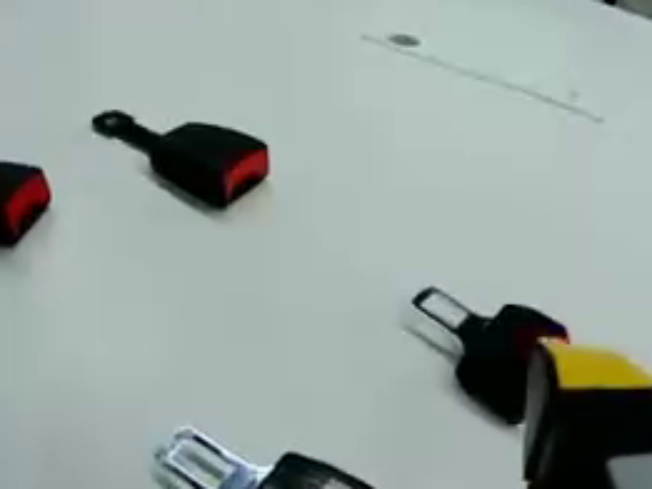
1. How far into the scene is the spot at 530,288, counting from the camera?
304 millimeters
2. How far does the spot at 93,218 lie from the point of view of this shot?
304 millimeters
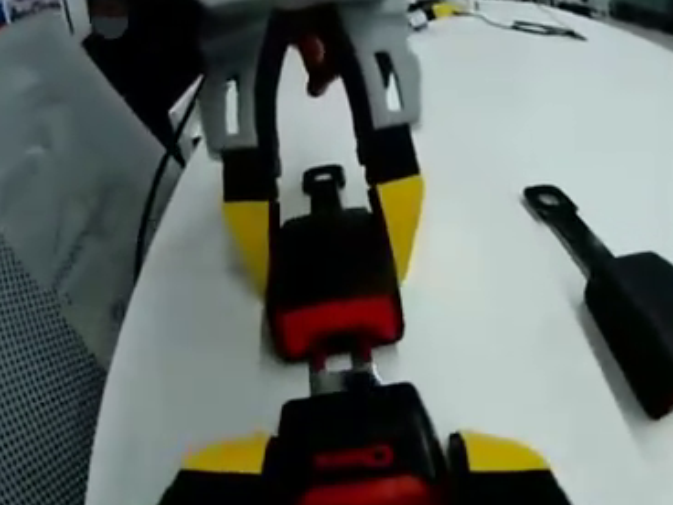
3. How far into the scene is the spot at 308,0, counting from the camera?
131 millimeters
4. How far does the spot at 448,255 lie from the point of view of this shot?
189 millimeters
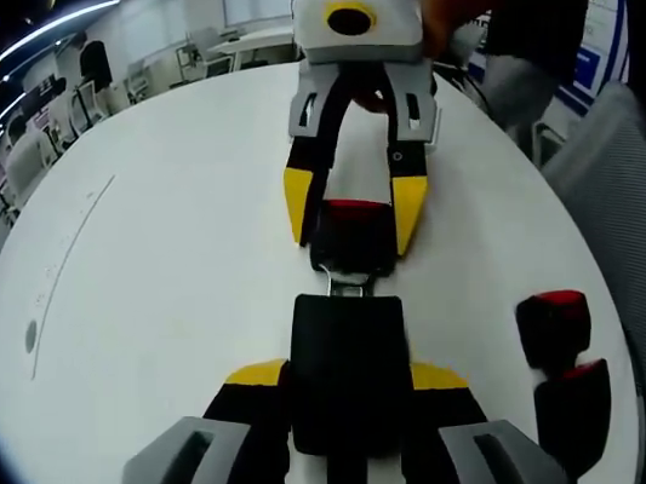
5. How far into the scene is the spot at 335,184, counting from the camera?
211 millimeters
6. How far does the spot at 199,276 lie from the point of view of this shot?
163 millimeters
